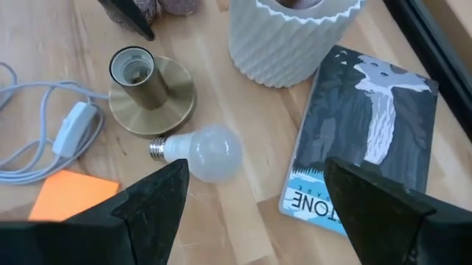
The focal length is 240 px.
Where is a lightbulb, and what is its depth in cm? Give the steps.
Pixel: (206, 150)
Edges: (191, 133), (203, 181)
Span in the image = sqrt((203 - 191)^2 + (181 - 133)^2) = 49 px
Real span: about 4.9 cm
Distance = focal length * real span / span in the image = 240 * 4.9 / 49 = 24.0 cm
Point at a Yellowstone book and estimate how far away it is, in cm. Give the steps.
Pixel: (366, 140)
Edges: (300, 128), (428, 166)
Span in the image = sqrt((428 - 300)^2 + (166 - 128)^2) = 134 px
Real span: about 15.3 cm
Distance = focal length * real span / span in the image = 240 * 15.3 / 134 = 27.4 cm
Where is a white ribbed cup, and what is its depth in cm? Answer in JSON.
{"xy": [290, 33], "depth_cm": 18.9}
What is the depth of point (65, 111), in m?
0.27
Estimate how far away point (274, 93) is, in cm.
29.1
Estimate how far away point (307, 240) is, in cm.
24.8
